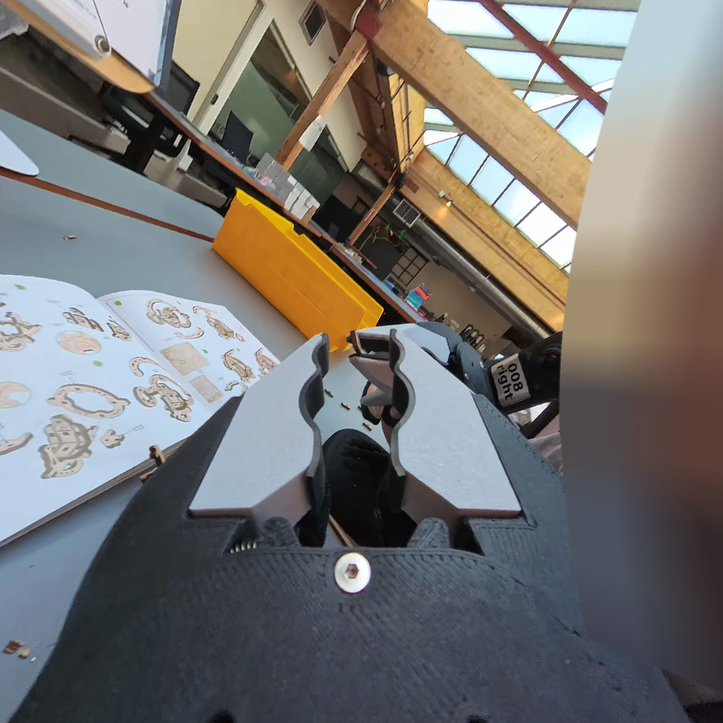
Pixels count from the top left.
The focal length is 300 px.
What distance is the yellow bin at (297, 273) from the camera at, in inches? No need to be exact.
about 19 in
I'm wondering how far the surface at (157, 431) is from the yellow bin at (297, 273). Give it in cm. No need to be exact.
about 36 cm
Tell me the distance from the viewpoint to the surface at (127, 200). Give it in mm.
about 414 mm
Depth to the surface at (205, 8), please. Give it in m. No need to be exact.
about 3.52 m
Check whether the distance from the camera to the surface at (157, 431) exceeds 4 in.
yes
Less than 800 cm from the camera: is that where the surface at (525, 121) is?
yes
